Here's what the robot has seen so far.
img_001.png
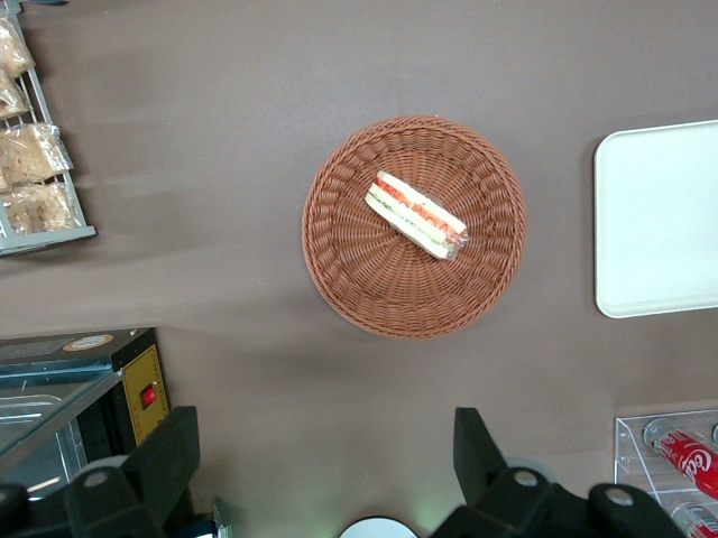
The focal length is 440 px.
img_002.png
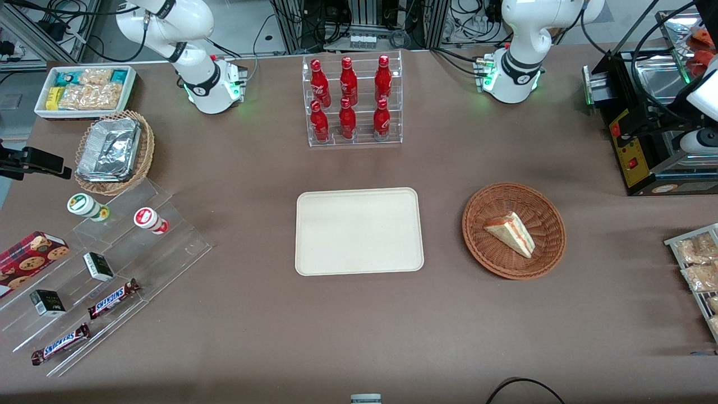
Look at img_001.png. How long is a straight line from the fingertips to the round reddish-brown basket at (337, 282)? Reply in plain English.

445 mm in a straight line.

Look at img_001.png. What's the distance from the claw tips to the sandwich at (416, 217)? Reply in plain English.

Roughly 389 mm.

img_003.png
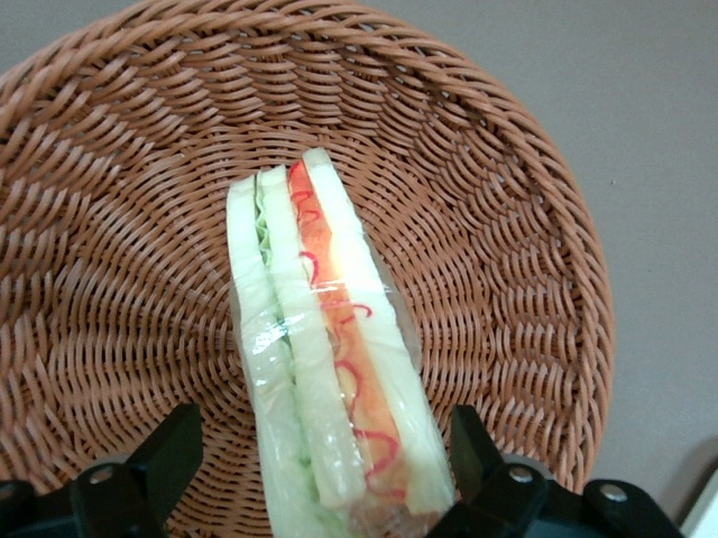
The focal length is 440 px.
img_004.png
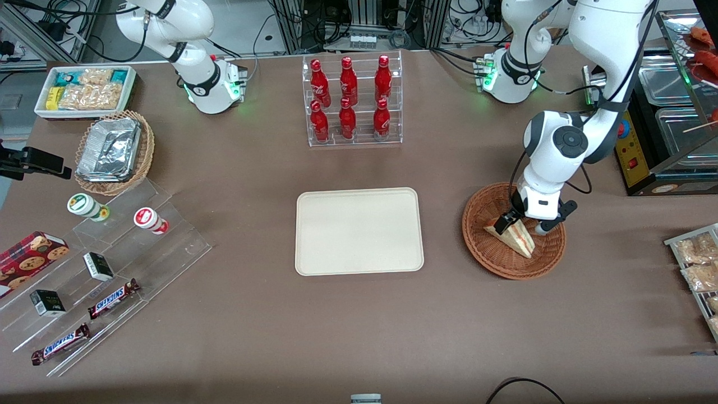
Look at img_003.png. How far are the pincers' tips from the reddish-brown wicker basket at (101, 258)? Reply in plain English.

132 mm, roughly.

